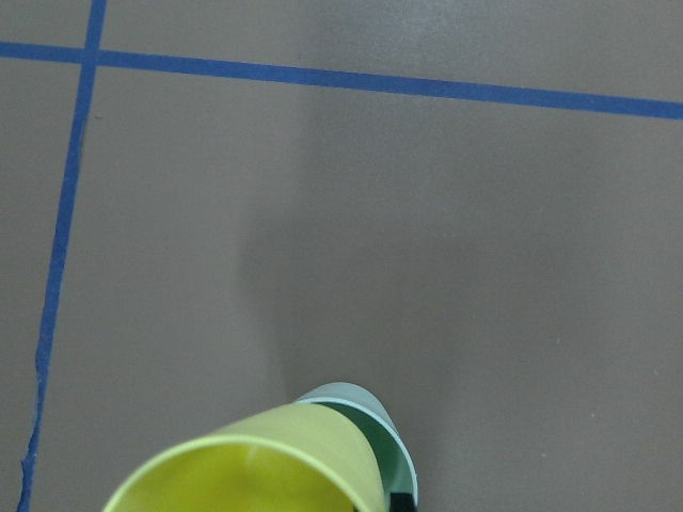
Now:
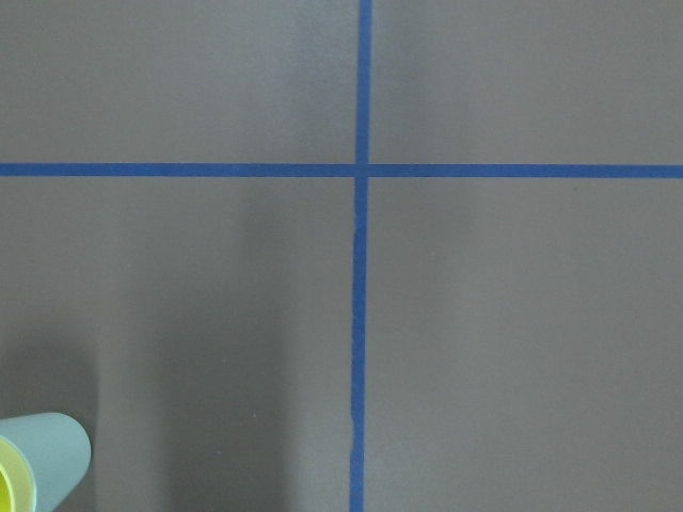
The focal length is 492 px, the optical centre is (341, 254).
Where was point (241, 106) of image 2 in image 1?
[604, 22]
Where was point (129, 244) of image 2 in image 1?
[448, 184]
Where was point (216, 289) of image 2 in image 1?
[553, 251]
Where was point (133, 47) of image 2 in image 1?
out of view
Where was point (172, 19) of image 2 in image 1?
out of view
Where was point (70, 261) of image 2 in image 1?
[375, 197]
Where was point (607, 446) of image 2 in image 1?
out of view
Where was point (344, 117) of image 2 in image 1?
out of view
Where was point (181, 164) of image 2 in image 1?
[522, 90]
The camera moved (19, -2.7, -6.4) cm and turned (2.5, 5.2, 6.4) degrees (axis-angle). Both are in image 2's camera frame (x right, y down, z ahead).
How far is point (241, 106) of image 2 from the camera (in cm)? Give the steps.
Match in image 1: (604, 22)
Lens distortion: small
Corrected for the turn = (604, 22) rotated by (-2.5, -5.2, -6.4) degrees = (520, 33)
Parallax in x = 520 − 241 = 279 px
Pixels from centre = 520 − 341 = 179 px
Depth = (focal length × move right − pixels from centre × move ahead) / parallax = (492 × 19 − 179 × (-6.4)) / 279 = (9348 − (-1145.6)) / 279 = 10493.6 / 279 = 37.6 cm
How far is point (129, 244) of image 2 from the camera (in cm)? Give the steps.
Match in image 1: (448, 184)
Lens distortion: small
Corrected for the turn = (448, 184) rotated by (-2.5, -5.2, -6.4) degrees = (395, 198)
Parallax in x = 395 − 129 = 266 px
Pixels from centre = 395 − 341 = 54 px
Depth = (focal length × move right − pixels from centre × move ahead) / parallax = (492 × 19 − 54 × (-6.4)) / 266 = (9348 − (-345.6)) / 266 = 9693.6 / 266 = 36.4 cm
